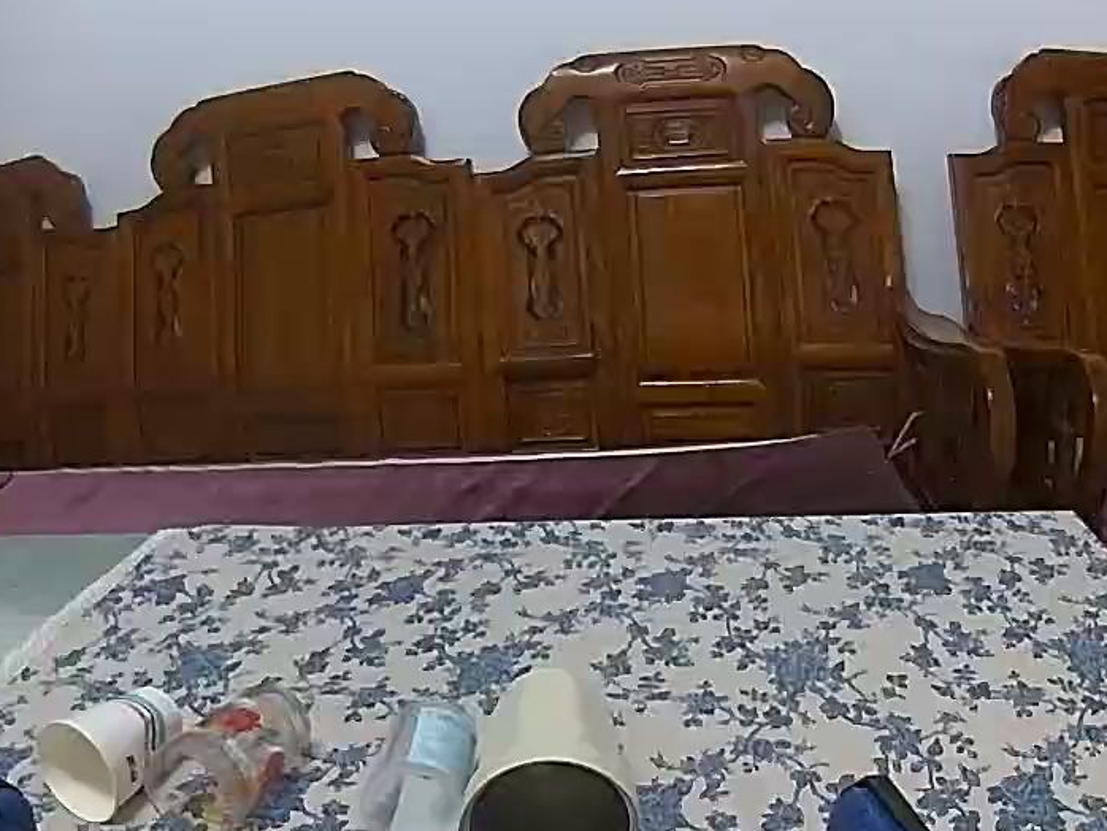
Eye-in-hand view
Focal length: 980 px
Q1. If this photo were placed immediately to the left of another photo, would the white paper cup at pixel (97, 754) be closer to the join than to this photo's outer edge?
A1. no

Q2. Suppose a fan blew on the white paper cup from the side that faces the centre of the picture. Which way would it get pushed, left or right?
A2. left

